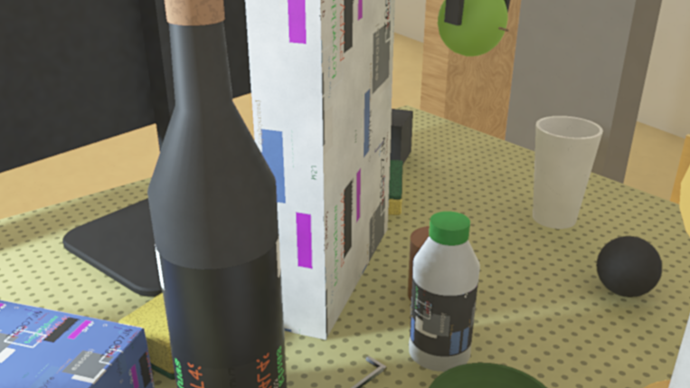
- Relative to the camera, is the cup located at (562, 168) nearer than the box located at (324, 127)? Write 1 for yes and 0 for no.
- 0
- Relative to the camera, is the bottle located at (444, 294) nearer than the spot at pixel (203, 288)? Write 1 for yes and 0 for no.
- 0
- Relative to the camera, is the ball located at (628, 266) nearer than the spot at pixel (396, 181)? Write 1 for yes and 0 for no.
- 1
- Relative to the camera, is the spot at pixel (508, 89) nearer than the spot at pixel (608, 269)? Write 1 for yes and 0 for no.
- 0
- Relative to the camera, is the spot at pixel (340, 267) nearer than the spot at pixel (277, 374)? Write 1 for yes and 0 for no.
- 0
